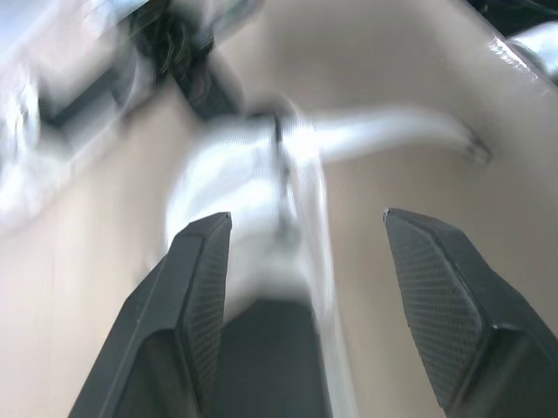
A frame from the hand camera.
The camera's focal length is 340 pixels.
* **sensor-to-pixel [455, 312] distance:** 63 mm
* **nearer to lens (pixel [453, 347] / pixel [492, 37]):** pixel [453, 347]
* **distance from camera to pixel [357, 16]:** 261 mm
* **closer: pixel [472, 17] or pixel [350, 367]:** pixel [350, 367]
* **camera-to-pixel [50, 210] distance:** 337 mm
* **pixel [472, 17] to pixel [50, 210] straight line:** 390 mm
